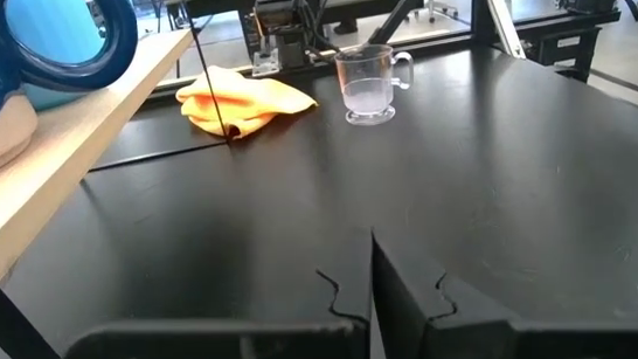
Tell me the distance from the viewpoint to the point at (236, 246). Report lengths in cm. Just the number.

32.5

How much distance lies between the point at (494, 204) and the point at (314, 173), point to point, in cm? Just the number.

18.0

how far is the point at (264, 63) from the point at (529, 273) in real life
Report lengths in cm. Just the number.

63.9

Camera-to-point at (314, 173) range, in cm? Just the number.

40.5

Check whether the point at (338, 277) lies at a greater depth than the point at (529, 273). (Y/N)

N.

Could you tell me how far apart the point at (338, 277) and the point at (236, 246) really are, in cm? Just the number.

26.6

How far does the camera sit from the point at (494, 204), in cm? Just the number.

31.3

Range to the point at (264, 63), in cm? Just the number.

75.7

